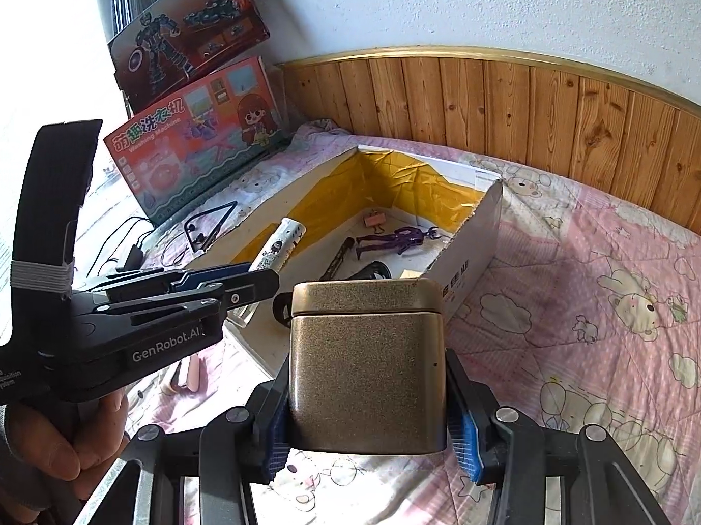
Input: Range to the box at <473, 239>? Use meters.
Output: 0.290 m
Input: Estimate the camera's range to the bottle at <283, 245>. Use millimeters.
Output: 204 mm
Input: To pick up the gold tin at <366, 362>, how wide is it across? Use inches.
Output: 1.8 in
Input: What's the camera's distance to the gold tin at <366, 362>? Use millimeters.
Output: 85 mm
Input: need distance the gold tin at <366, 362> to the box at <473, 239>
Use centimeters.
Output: 23.6 cm
